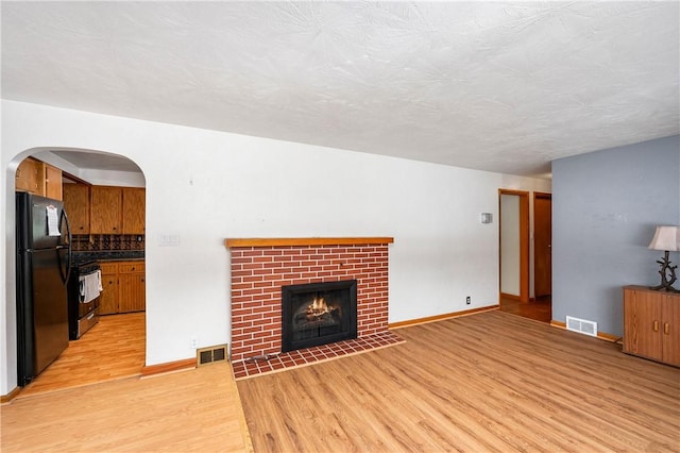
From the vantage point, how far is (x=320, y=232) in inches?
134

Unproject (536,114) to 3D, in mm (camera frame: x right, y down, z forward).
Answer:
(1689, -966, 2402)

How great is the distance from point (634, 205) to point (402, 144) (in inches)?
111

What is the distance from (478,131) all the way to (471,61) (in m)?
1.36

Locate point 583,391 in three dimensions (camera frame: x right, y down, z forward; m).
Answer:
(2.02, 1.37, 2.31)

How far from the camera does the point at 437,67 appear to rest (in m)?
1.69

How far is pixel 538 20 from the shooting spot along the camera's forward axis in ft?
4.30

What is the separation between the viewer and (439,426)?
190 cm

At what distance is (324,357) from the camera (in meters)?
2.92

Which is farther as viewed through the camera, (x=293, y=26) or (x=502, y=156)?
(x=502, y=156)

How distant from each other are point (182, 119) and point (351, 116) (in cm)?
155

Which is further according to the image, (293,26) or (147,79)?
(147,79)

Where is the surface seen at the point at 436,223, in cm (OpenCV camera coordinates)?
(146, -4, 424)

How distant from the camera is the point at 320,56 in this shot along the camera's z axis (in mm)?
1586

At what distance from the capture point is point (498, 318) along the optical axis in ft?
14.1

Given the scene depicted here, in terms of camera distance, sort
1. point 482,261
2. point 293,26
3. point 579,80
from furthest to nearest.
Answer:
point 482,261
point 579,80
point 293,26

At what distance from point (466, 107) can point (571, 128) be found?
1321 millimetres

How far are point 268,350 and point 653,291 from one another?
4.06 metres

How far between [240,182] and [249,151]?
0.35 metres

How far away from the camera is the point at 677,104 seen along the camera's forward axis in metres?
2.21

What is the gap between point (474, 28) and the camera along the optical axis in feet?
4.45

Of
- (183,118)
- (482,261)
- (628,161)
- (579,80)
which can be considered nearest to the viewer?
(579,80)
